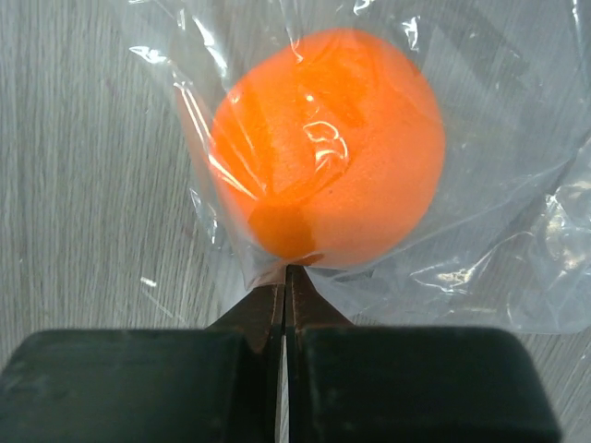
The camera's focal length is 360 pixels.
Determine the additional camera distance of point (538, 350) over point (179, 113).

Just about 3.5 cm.

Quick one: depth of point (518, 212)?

Looks like 17.1 cm.

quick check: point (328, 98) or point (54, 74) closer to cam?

Should be point (328, 98).

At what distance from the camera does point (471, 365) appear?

Point (471, 365) sits about 3.2 cm away.

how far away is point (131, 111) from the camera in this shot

Approximately 15.9 cm.

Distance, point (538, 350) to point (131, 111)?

I get 23.9 cm.

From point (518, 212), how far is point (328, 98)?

Around 11.4 cm, point to point.

